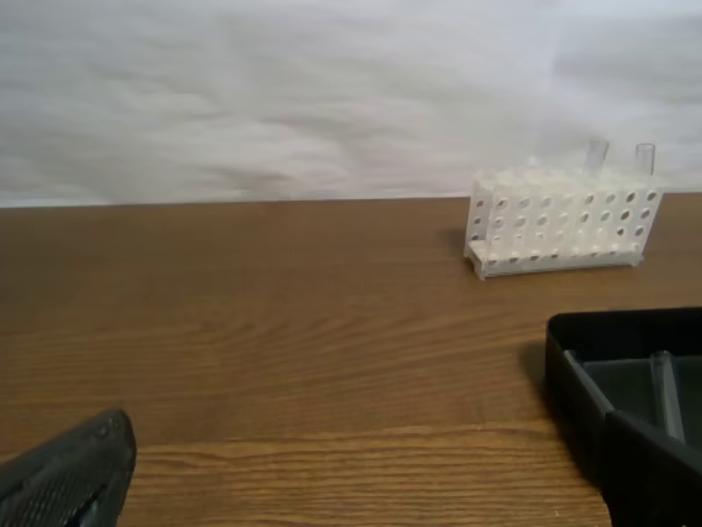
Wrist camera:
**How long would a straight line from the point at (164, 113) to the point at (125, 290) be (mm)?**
232

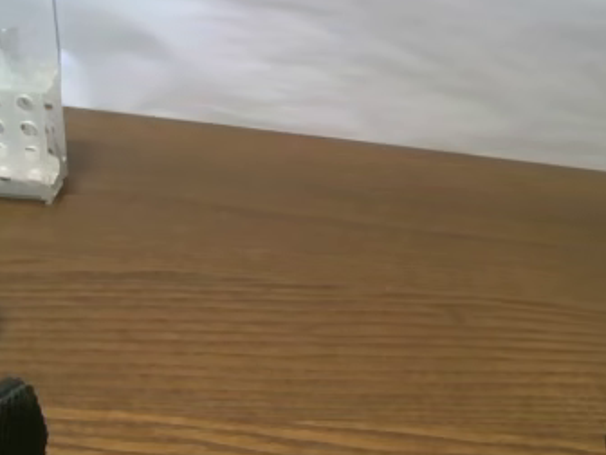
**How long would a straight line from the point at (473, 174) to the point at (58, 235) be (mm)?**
407

